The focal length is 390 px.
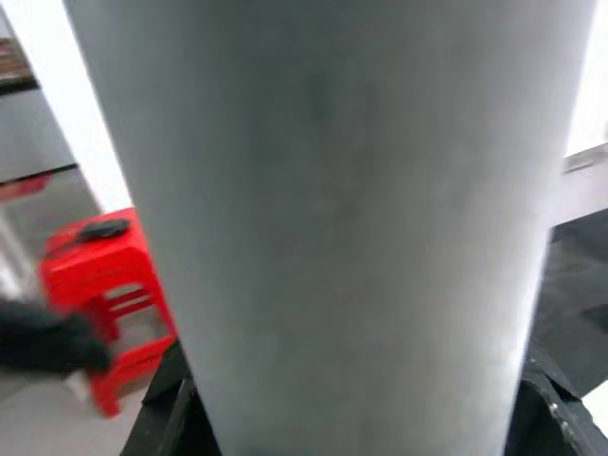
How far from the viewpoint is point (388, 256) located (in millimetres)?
45

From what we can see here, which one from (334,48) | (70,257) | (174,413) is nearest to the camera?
(334,48)

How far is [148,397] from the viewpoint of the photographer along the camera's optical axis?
6.3 cm

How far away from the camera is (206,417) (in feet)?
0.211

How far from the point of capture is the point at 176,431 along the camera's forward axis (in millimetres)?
59

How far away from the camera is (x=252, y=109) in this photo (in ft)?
0.131

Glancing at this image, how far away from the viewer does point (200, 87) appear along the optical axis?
0.040m

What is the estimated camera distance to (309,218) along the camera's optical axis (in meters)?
0.044

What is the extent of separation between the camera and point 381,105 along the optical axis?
0.039 meters

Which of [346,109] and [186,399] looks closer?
[346,109]

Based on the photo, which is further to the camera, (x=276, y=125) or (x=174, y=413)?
(x=174, y=413)

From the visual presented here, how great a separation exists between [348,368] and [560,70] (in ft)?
0.144

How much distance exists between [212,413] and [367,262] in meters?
0.038

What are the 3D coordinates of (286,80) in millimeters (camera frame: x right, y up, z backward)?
(-2, 14, -39)

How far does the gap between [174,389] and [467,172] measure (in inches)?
2.25

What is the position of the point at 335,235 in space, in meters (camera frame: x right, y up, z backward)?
(0.003, -0.002, -0.044)
